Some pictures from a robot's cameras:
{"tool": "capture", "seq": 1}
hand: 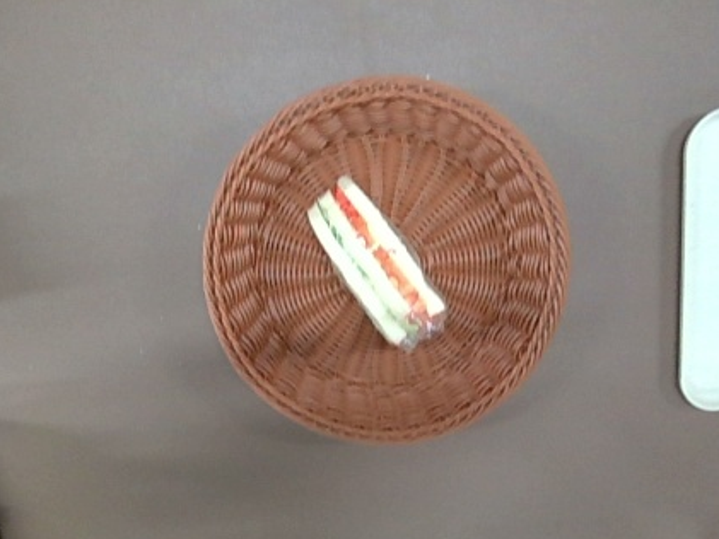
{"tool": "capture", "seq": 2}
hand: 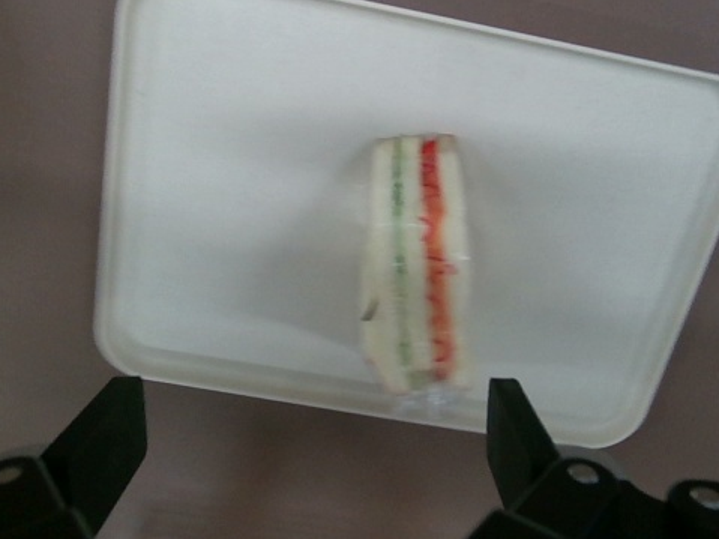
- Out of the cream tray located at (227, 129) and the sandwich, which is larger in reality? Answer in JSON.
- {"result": "cream tray"}
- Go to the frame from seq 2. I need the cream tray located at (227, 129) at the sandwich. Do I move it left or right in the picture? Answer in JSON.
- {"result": "right"}
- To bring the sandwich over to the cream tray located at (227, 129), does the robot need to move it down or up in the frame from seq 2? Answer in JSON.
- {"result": "up"}
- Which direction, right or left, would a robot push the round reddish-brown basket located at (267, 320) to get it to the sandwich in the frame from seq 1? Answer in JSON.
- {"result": "right"}
